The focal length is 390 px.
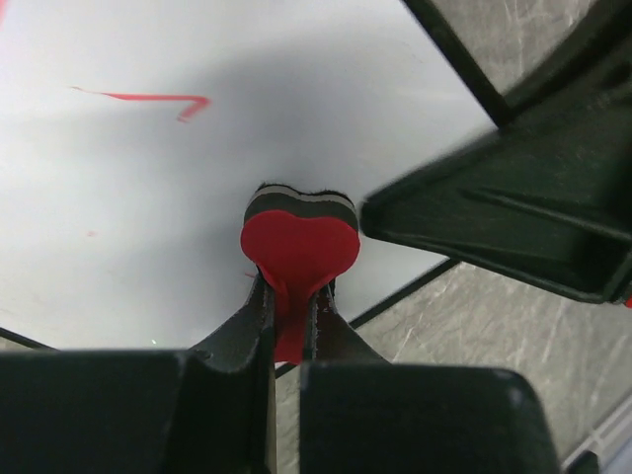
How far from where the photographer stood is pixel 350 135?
12.3 cm

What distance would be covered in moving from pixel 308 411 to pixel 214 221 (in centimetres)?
11.1

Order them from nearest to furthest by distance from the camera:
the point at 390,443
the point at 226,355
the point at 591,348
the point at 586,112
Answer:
the point at 390,443
the point at 226,355
the point at 586,112
the point at 591,348

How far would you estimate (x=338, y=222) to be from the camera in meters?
0.116

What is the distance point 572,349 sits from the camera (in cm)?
43.1

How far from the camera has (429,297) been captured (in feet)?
1.050

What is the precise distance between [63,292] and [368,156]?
5.37 inches

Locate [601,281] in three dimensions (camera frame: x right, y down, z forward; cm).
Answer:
(9.0, 1.3, 11.9)

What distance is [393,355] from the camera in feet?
1.019

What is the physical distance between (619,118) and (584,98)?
1.2cm

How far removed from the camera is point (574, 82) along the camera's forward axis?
0.108 m

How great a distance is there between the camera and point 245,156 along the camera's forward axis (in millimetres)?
125

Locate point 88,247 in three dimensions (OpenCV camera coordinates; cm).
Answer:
(-8.5, 0.3, 14.3)

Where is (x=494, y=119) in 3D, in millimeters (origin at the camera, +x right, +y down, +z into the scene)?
(56, -37, 120)

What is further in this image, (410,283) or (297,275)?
(410,283)

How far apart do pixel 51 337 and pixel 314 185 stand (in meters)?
0.145

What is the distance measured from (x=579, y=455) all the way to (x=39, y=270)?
0.592 m

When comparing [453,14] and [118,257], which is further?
[453,14]

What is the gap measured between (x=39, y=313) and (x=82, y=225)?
6.1 centimetres

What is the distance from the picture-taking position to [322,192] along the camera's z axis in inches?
5.31

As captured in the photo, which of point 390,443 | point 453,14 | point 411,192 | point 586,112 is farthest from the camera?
point 453,14

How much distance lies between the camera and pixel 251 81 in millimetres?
111

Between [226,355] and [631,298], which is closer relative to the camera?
[226,355]
